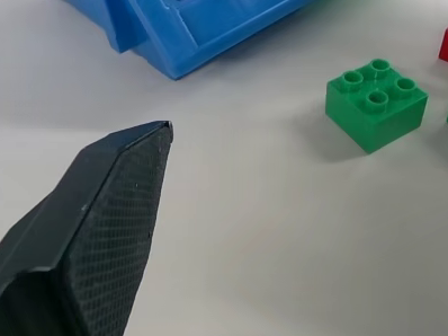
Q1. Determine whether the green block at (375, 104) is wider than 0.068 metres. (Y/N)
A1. N

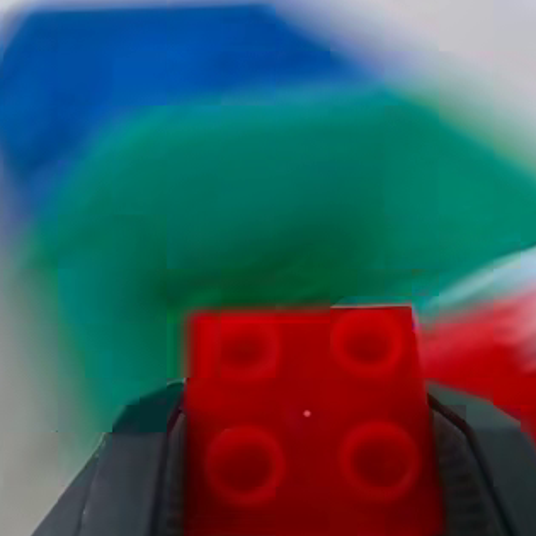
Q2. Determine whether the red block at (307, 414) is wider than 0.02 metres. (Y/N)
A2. Y

